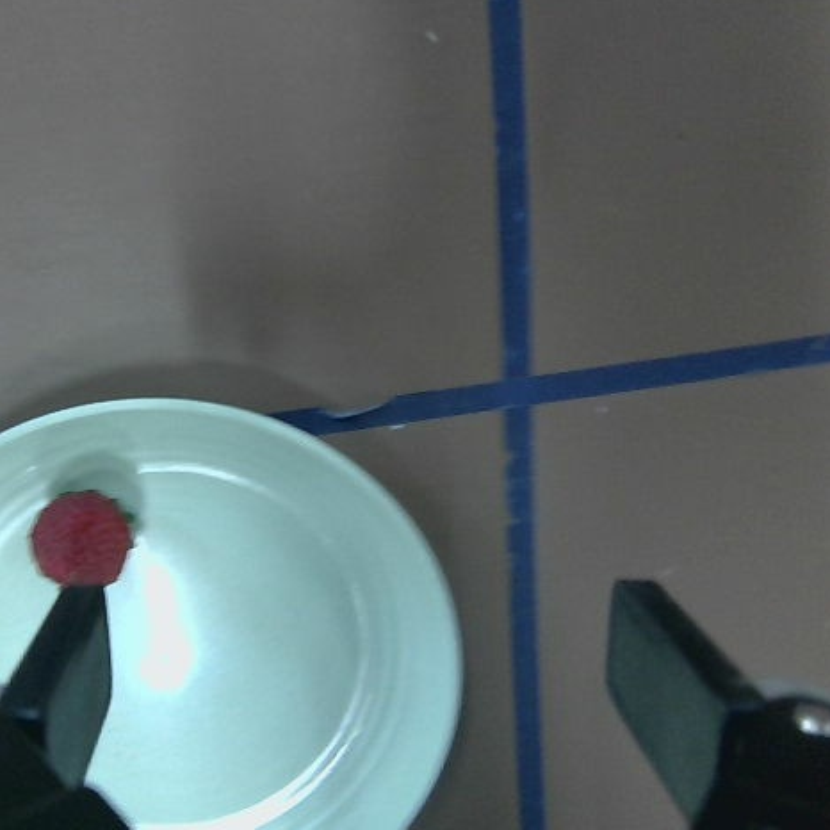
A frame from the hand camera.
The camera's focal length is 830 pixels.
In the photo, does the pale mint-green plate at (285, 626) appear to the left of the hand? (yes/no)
yes
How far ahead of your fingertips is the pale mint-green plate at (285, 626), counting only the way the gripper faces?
11.3 centimeters
